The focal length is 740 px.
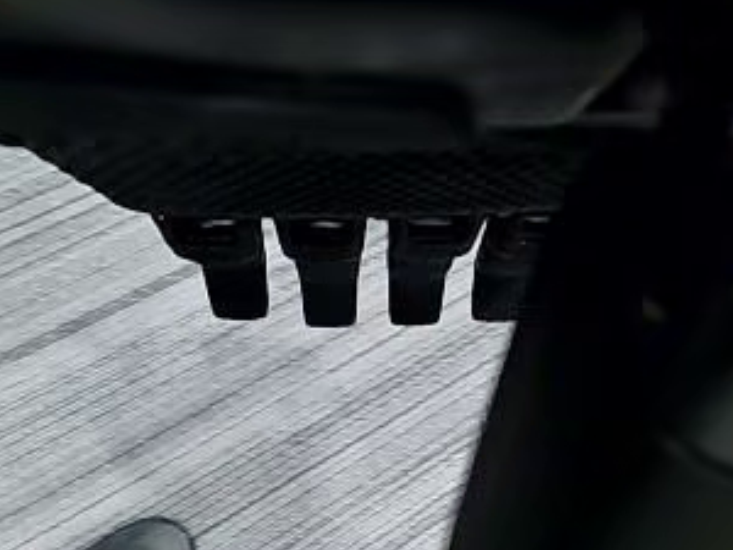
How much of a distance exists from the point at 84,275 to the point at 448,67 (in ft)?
1.919

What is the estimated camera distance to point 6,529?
514 millimetres

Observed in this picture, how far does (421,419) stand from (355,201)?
54.7cm

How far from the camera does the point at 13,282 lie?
1.896 ft

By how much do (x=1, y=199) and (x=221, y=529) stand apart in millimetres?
309

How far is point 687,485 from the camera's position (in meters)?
0.043

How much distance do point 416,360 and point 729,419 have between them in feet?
1.960

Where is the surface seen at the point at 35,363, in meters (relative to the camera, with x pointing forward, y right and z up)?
(0.560, -0.249, -0.068)

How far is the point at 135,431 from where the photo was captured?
0.558 meters

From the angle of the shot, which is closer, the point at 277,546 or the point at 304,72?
the point at 304,72

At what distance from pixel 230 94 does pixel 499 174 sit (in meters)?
0.029

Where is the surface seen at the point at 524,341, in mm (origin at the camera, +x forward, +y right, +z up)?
(55, 12, -5)

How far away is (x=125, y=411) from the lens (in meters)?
0.561

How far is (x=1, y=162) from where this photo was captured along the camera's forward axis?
0.611m

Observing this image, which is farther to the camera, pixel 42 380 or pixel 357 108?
pixel 42 380

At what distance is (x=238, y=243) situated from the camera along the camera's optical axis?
12.8cm

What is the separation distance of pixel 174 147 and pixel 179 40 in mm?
17

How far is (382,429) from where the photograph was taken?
1.989 feet

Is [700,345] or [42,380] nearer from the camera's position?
[700,345]

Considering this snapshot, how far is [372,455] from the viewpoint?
59.5 cm

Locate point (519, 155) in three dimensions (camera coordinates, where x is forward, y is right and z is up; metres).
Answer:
(0.069, 0.014, 0.010)
